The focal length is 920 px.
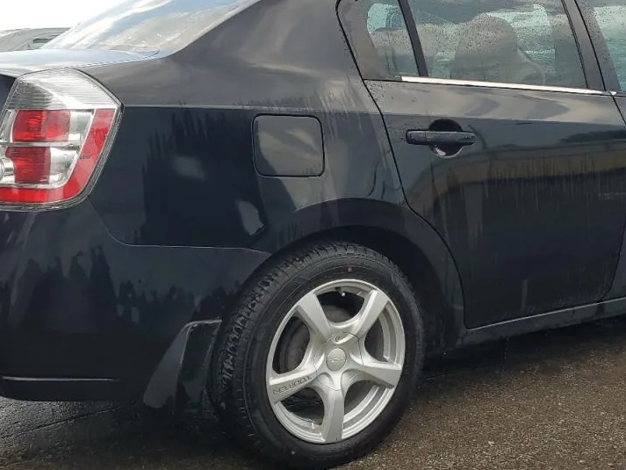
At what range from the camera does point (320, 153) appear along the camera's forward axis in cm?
273

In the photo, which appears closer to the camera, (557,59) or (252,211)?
(252,211)

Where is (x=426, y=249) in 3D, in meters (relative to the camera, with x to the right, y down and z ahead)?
(0.37, 0.05, 2.95)

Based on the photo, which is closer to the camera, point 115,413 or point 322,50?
point 322,50

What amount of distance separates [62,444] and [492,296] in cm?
154

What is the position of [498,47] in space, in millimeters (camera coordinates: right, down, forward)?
(650, -661, 3178)

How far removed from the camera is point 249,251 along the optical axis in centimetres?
264

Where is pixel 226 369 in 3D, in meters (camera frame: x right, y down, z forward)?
(-0.25, 0.39, 2.69)

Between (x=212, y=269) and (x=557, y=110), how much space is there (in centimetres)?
140

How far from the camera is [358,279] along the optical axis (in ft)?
9.29

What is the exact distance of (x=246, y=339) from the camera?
2670mm

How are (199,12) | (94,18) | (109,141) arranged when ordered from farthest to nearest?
(94,18) > (199,12) > (109,141)

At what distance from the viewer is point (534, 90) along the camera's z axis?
3.20 m

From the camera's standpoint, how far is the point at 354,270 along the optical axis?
281 centimetres

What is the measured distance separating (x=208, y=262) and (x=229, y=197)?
19 centimetres

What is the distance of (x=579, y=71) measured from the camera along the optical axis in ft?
10.9

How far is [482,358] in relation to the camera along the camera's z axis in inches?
153

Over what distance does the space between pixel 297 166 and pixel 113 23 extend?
1071mm

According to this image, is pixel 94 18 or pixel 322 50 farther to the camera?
pixel 94 18

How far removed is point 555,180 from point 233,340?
1.30 meters

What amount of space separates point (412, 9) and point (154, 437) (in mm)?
1688

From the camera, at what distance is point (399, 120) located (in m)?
2.88

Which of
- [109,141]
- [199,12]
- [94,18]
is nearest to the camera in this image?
[109,141]
